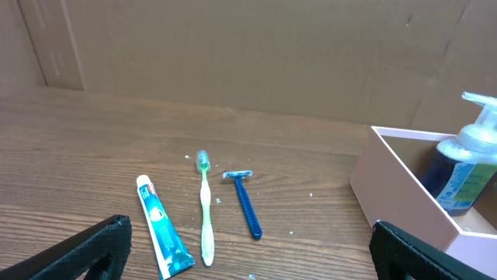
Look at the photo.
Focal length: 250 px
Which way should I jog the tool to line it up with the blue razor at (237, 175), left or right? left
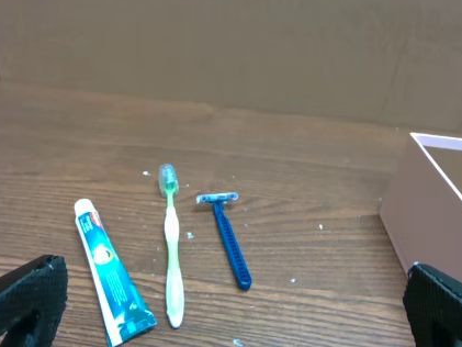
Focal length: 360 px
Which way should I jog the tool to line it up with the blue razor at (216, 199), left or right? left
